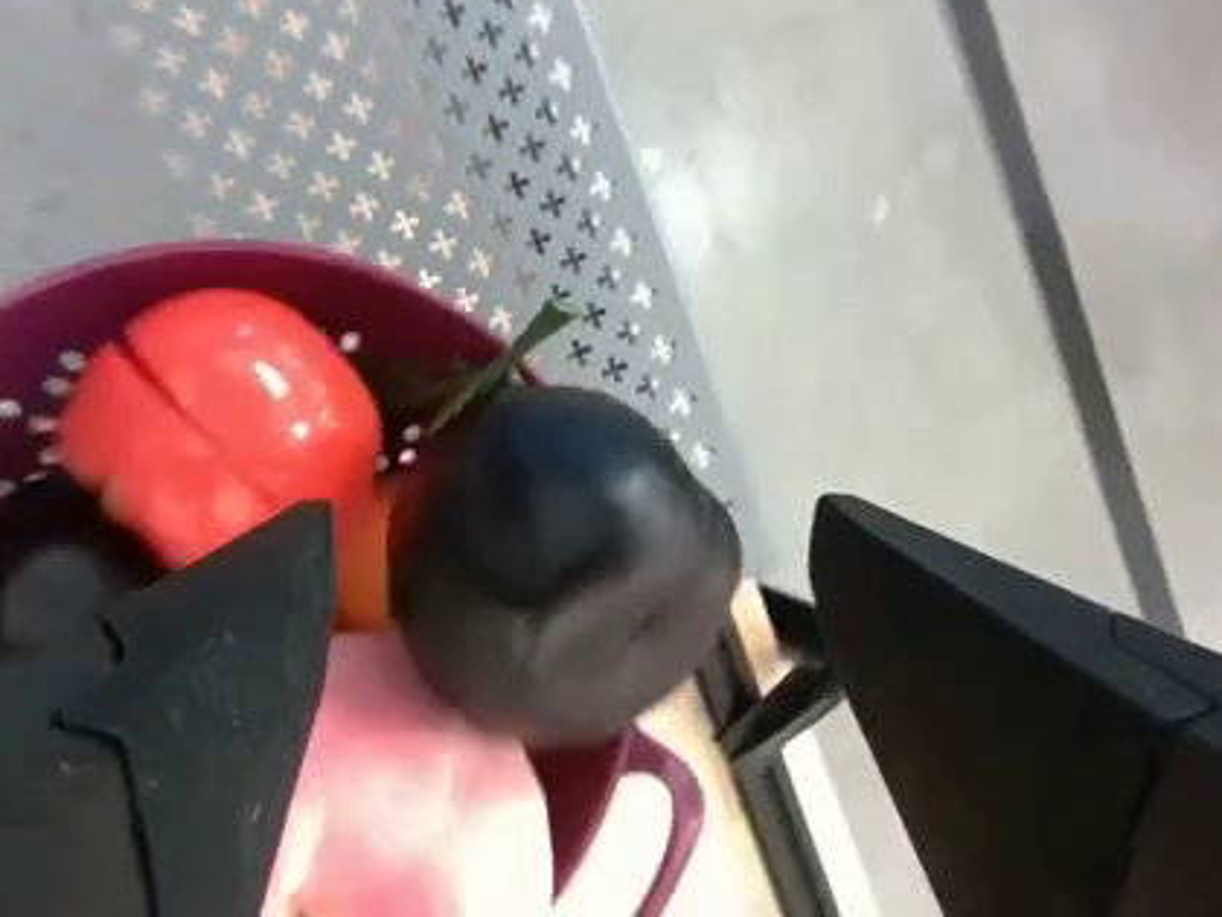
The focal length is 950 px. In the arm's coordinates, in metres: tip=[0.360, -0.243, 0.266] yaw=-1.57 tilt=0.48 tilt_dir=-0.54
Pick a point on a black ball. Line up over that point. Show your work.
Black ball: pixel (557, 569)
Where the gripper would land: (532, 526)
Error right in the image ≈ 0.004 m
Error up in the image ≈ -0.006 m
Image right, in the arm's axes = (cos(yaw), sin(yaw)) = (cos(-1.57), sin(-1.57)) = (0.001, -1.000)
Image up, in the arm's axes = (-sin(yaw), cos(yaw)) = (1.000, 0.001)
Move = error right × image right + error up × image up = 0.004 × (0.001, -1.000) + (-0.006) × (1.000, 0.001) = (-0.006, -0.004) m
Target = tip + move = (0.360, -0.243) + (-0.006, -0.004) = (0.354, -0.247) m
Length of the move = √((-0.006)² + (-0.004)²) = 0.007 m
Lined up to begin with (within 0.02 m)? 0.007 < 0.02, so yes
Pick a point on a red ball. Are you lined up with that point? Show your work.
Red ball: pixel (210, 423)
Where the gripper would land: (532, 526)
Error right in the image ≈ -0.045 m
Error up in the image ≈ 0.015 m
Image right, in the arm's axes = (cos(yaw), sin(yaw)) = (cos(-1.57), sin(-1.57)) = (0.001, -1.000)
Image up, in the arm's axes = (-sin(yaw), cos(yaw)) = (1.000, 0.001)
Move = error right × image right + error up × image up = -0.045 × (0.001, -1.000) + 0.015 × (1.000, 0.001) = (0.015, 0.045) m
Target = tip + move = (0.360, -0.243) + (0.015, 0.045) = (0.375, -0.198) m
Length of the move = √(0.015² + 0.045²) = 0.047 m
Lined up (within 0.02 m)? 0.047 ≥ 0.02, so no
